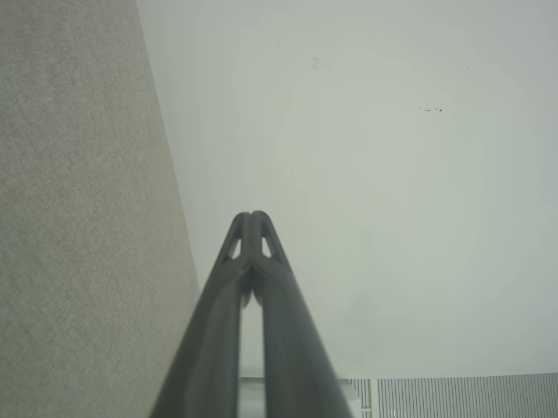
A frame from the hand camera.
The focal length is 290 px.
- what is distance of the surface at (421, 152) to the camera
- Around 66.1 centimeters.
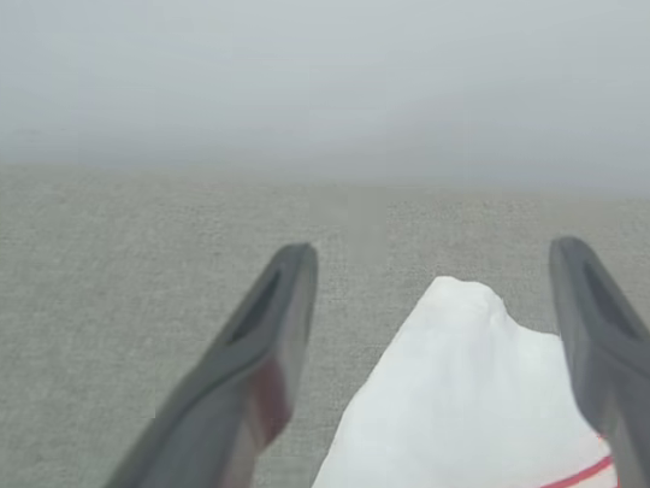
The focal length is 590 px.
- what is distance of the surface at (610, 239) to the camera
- Around 36.9 centimeters.
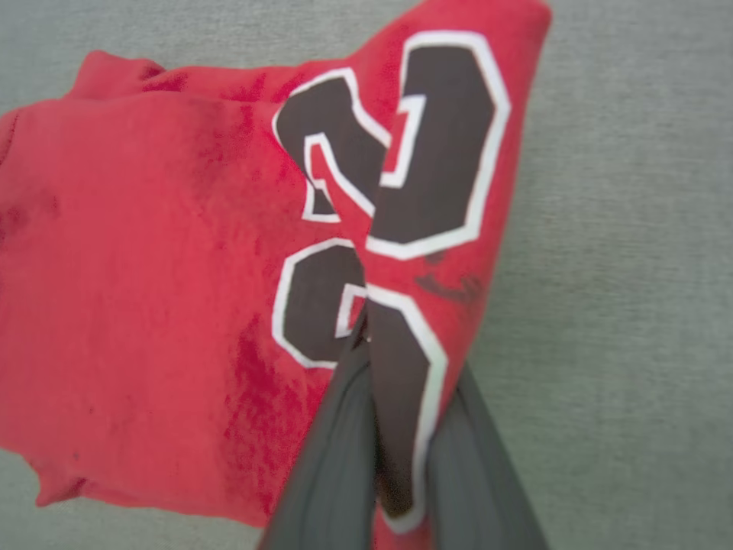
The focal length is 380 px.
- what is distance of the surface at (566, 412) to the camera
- Around 12.5 centimeters.
